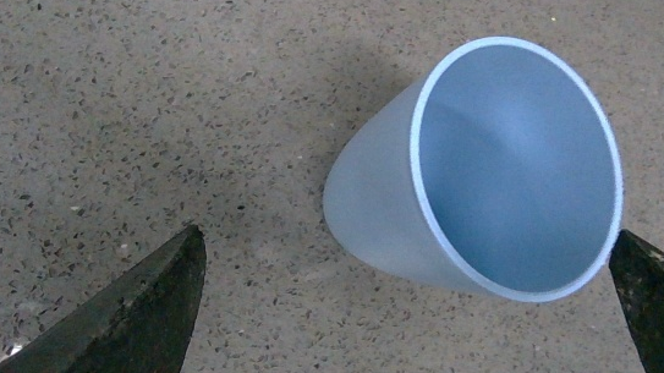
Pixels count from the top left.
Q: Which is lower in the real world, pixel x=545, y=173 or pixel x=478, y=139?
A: pixel x=478, y=139
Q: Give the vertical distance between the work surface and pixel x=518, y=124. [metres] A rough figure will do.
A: ~0.08 meters
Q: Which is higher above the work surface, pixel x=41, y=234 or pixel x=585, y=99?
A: pixel x=585, y=99
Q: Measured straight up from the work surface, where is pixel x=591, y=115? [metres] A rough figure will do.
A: ~0.10 meters
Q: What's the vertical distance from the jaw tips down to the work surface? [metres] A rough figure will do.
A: ~0.12 meters
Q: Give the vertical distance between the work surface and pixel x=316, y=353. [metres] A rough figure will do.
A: ~0.00 meters
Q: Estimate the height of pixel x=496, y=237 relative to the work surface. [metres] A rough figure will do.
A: ~0.06 meters
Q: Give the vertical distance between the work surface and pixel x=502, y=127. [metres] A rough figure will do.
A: ~0.07 meters
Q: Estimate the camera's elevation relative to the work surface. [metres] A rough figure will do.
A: ~0.21 meters
